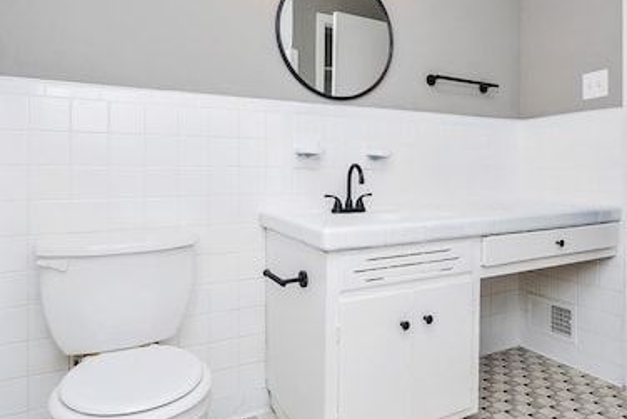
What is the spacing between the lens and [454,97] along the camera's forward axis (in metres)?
2.32

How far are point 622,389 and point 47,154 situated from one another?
2509 mm

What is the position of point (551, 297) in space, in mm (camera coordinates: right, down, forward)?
(1268, 465, 2353)

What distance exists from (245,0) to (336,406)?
5.08 ft

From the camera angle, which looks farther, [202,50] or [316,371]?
[202,50]

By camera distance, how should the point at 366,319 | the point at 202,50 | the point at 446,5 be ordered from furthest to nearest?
the point at 446,5, the point at 202,50, the point at 366,319

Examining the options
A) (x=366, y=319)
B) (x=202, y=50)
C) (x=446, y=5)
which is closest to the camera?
(x=366, y=319)

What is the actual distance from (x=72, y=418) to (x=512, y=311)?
215cm

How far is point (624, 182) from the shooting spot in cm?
196

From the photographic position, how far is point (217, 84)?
1.83 metres

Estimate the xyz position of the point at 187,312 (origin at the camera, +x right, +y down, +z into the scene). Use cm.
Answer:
(-46, 38, 182)

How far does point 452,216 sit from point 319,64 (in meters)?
0.89

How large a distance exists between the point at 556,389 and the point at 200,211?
174 centimetres

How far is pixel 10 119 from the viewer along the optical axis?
1569 mm

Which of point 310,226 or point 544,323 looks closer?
point 310,226

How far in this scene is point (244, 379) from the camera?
1.94m

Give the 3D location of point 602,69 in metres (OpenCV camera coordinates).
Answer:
(1.40, -0.68, 2.03)

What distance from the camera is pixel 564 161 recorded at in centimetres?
225

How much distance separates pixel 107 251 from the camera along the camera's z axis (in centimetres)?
146

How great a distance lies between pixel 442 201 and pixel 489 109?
0.63 meters

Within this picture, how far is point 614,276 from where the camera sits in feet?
6.69

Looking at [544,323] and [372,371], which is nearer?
[372,371]

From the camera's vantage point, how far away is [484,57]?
239 centimetres
